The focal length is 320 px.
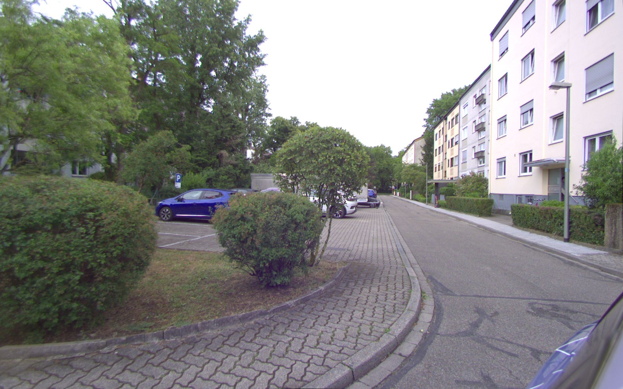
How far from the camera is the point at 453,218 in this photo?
17502mm

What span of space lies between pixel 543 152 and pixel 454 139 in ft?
95.8

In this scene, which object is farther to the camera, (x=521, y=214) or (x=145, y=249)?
(x=521, y=214)

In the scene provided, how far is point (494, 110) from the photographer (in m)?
24.1

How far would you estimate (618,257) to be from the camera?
7078mm

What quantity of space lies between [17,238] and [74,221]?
39cm

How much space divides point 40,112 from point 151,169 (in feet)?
27.6

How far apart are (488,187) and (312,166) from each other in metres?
25.1

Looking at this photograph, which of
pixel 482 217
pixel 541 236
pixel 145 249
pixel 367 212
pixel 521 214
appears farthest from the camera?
pixel 367 212

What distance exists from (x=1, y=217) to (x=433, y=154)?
68.8 metres

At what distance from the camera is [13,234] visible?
2.57 metres

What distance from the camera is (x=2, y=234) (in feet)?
8.46

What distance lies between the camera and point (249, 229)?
3.88 meters

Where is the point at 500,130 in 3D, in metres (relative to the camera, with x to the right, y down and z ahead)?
(13.92, -4.17, 23.17)

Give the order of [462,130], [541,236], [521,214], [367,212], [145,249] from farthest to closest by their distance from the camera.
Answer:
[462,130] > [367,212] > [521,214] > [541,236] > [145,249]

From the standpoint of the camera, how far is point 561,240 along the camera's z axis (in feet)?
31.1

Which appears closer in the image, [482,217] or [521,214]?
[521,214]

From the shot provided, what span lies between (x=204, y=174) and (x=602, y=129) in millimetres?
20720

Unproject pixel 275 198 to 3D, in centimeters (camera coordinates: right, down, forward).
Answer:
(-42, 10, 430)

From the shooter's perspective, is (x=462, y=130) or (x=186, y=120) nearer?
(x=186, y=120)

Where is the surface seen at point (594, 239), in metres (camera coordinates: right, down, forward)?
(7.60, 1.23, 8.53)

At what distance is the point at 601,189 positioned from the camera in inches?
332

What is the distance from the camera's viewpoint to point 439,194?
32.7 metres
